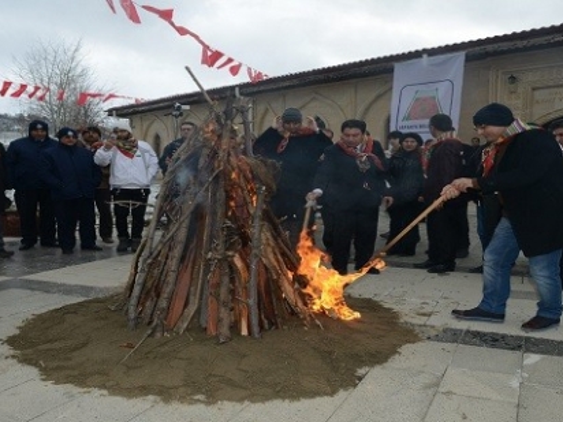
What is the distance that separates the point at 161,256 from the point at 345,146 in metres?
3.16

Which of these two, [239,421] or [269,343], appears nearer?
[239,421]

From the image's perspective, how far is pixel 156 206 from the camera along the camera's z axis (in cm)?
429

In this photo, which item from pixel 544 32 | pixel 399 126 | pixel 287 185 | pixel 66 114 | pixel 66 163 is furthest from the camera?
pixel 66 114

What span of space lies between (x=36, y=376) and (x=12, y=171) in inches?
241

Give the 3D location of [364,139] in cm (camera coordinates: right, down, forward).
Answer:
(111, -95, 715)

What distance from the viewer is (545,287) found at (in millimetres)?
4331

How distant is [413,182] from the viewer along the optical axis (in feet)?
25.5

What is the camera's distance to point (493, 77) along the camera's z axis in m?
12.3

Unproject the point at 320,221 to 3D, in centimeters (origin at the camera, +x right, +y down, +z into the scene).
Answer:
(90, 25, 1234)

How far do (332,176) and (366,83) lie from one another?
9.17m

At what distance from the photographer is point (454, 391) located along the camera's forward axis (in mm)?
3131

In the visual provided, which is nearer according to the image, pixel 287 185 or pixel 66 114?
pixel 287 185

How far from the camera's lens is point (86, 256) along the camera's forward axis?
8329 mm

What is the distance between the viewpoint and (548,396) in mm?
3045

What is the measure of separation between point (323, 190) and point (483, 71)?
26.1 ft

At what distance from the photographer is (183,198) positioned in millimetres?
4215

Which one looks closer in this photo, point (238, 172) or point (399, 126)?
point (238, 172)

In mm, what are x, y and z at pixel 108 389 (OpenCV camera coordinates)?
(-1013, 1049, 3155)

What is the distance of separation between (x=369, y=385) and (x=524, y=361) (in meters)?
1.21

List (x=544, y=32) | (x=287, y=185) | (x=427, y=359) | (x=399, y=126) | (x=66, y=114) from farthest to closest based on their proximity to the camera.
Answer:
1. (x=66, y=114)
2. (x=399, y=126)
3. (x=544, y=32)
4. (x=287, y=185)
5. (x=427, y=359)

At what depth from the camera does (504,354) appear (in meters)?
3.78

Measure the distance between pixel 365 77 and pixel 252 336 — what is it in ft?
40.0
